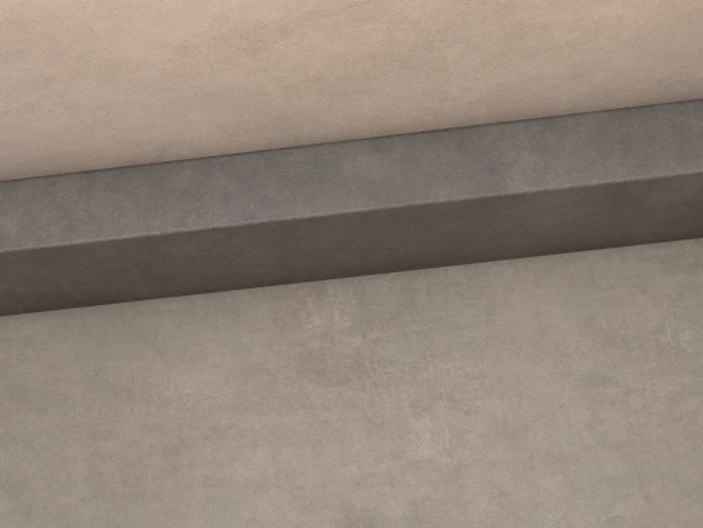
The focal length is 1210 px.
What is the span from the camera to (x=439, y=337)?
524 cm

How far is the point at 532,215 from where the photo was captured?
490cm

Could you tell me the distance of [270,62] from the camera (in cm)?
410

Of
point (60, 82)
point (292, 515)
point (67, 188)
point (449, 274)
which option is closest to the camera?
point (60, 82)

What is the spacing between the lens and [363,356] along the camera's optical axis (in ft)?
17.1

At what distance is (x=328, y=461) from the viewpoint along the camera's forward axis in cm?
506

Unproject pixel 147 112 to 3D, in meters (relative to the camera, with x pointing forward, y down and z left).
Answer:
(4.32, -0.54, 0.73)

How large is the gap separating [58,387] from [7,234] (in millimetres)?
857

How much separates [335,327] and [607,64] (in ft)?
5.25

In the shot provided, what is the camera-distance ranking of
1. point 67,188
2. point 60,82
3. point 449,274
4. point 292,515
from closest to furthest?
point 60,82
point 67,188
point 292,515
point 449,274

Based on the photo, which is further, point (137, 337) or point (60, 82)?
point (137, 337)

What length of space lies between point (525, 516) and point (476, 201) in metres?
1.33

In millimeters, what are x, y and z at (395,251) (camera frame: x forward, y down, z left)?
(5094, -50, -182)

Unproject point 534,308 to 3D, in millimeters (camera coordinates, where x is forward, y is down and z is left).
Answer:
(5287, 197, -782)

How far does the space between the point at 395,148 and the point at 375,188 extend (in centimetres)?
18

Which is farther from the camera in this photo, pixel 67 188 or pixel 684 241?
pixel 684 241

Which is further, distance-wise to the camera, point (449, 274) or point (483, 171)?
point (449, 274)

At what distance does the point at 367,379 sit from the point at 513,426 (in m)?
0.64

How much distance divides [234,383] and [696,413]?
6.38 feet

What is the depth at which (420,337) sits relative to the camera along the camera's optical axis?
5244mm

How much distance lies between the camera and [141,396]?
5.15m

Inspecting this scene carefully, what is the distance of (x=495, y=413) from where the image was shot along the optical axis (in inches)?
202

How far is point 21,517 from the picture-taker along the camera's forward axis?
4969 mm
